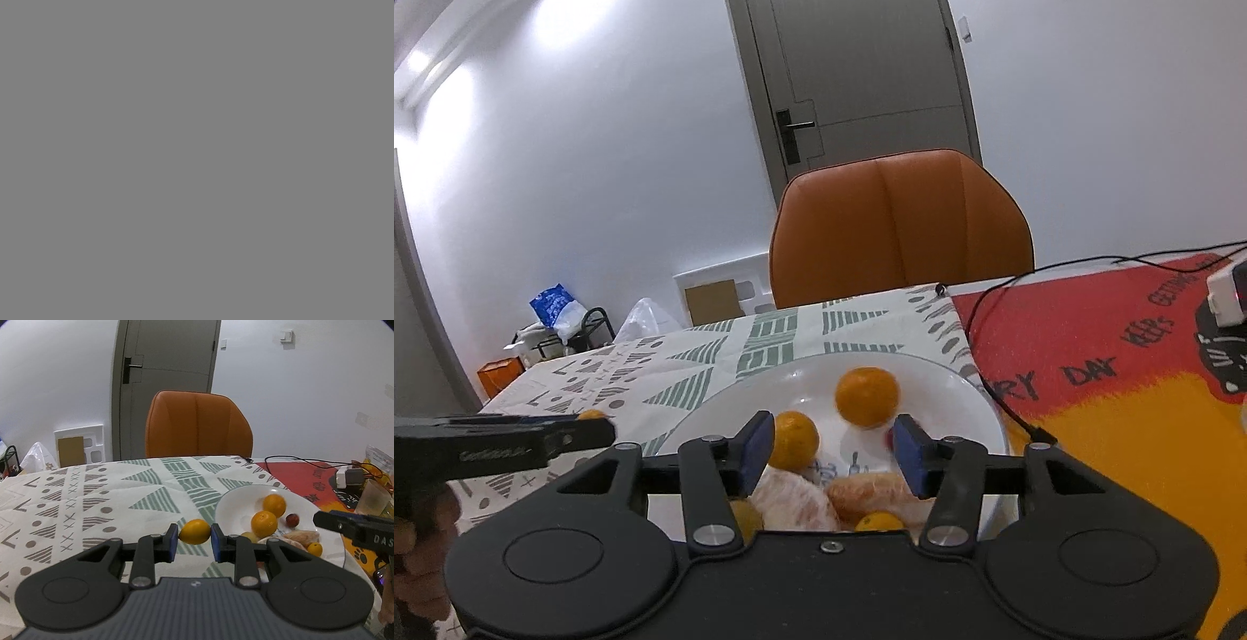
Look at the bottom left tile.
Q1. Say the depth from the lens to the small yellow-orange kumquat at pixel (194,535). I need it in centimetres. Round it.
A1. 14 cm.

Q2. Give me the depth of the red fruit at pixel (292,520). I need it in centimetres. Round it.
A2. 26 cm.

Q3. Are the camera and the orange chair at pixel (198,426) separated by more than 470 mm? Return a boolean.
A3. True

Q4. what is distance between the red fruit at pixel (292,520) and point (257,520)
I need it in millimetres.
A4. 71 mm.

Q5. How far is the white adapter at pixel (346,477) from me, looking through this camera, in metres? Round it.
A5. 0.43 m.

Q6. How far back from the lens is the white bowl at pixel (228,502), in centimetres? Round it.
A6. 27 cm.

